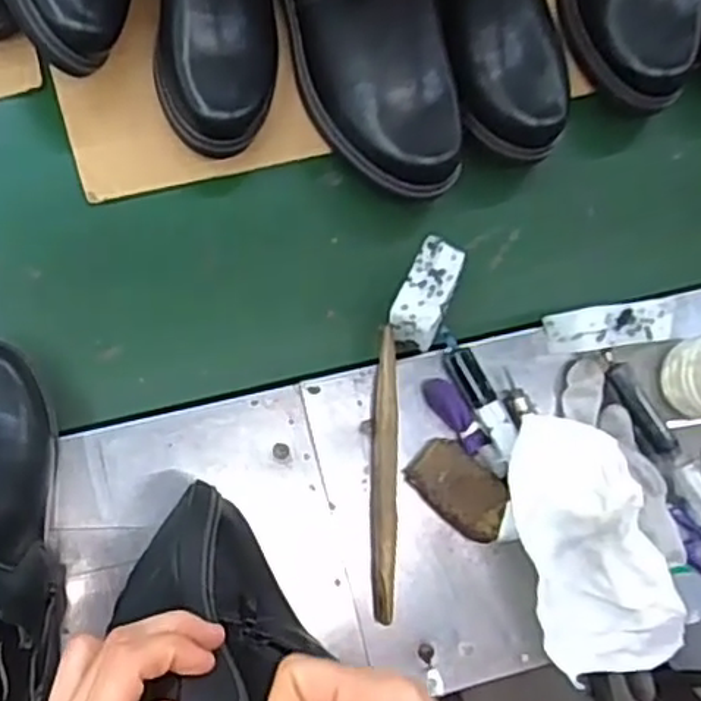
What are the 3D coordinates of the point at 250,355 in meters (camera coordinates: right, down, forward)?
(-0.076, 0.005, 0.596)

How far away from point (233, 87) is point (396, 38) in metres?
0.119

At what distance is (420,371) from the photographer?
603 mm

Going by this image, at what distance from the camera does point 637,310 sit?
61.8 cm

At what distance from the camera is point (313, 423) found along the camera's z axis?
57.2cm

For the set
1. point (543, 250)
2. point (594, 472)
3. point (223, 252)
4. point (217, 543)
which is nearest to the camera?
point (217, 543)

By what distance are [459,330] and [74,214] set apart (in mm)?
296

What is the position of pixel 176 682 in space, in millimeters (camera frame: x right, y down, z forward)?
(-69, 131, 308)

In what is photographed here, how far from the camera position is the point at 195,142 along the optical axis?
1.939ft

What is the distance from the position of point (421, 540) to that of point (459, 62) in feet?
1.131

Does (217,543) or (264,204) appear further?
(264,204)

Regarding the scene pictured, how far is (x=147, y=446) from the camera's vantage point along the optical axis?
534 millimetres

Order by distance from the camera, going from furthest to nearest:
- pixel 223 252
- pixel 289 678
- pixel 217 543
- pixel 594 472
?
pixel 223 252
pixel 594 472
pixel 217 543
pixel 289 678

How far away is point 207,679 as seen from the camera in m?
0.316

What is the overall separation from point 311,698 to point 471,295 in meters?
0.392

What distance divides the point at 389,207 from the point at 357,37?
125 millimetres

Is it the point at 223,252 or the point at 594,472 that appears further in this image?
the point at 223,252

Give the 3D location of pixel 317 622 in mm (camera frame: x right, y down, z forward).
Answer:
(-25, 186, 554)

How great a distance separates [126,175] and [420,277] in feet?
0.730

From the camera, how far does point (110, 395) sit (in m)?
0.555

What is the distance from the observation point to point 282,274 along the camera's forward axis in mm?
615

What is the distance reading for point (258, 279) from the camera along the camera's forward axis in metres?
0.609
